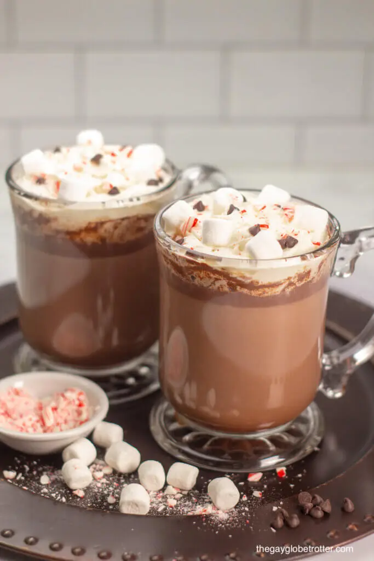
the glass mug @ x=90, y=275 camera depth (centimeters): 52.9
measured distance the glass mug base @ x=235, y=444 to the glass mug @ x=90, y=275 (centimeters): 10.0
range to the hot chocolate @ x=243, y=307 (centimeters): 46.8
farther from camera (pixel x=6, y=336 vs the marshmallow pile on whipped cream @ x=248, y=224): pixel x=6, y=336
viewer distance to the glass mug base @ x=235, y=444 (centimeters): 50.9
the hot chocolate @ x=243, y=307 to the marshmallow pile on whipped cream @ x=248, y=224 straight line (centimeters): 3.5
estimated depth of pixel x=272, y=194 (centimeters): 50.7
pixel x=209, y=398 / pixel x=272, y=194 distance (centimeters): 9.2
